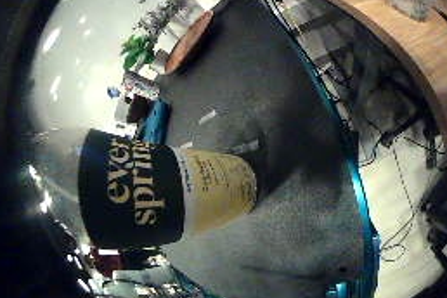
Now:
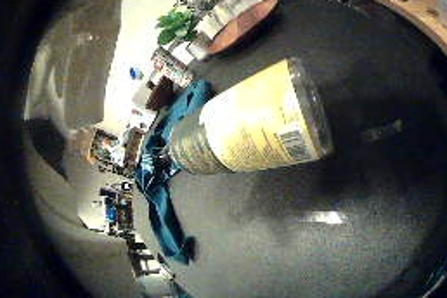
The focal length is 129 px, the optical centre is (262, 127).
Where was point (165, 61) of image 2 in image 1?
[133, 82]
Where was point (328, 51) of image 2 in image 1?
[233, 73]
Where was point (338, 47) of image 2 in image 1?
[240, 69]
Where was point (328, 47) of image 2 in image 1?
[234, 69]
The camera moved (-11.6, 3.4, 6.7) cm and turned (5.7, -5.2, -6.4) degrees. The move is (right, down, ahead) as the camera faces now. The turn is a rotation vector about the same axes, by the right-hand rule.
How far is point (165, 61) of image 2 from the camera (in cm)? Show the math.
Match in image 1: (133, 82)
Lens distortion: too large to triangulate
Depth by eye ≈ 34.7 cm
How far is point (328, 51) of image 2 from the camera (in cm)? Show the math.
Match in image 1: (233, 73)
Lens distortion: too large to triangulate
Depth by eye ≈ 15.6 cm
